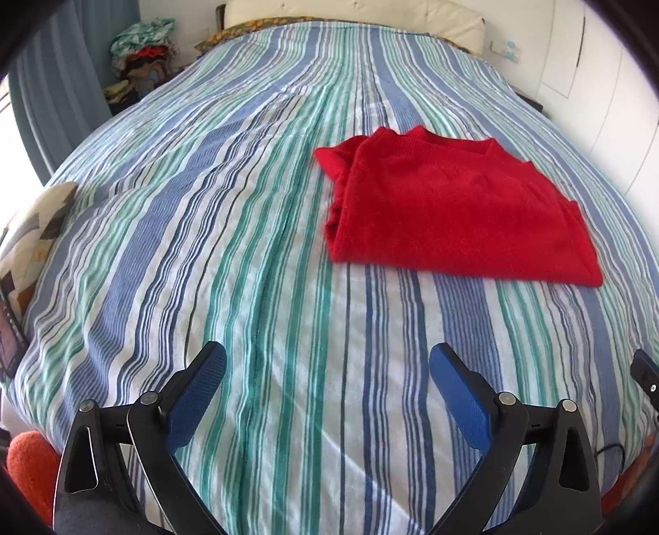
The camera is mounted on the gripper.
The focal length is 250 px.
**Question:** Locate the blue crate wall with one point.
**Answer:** I can't spot any blue crate wall.

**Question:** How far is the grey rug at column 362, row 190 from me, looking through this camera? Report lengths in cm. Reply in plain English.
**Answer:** I can't see the grey rug here.

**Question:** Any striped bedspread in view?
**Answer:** Yes

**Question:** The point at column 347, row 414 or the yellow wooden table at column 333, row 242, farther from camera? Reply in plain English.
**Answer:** I can't spot any yellow wooden table.

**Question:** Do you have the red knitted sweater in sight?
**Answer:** Yes

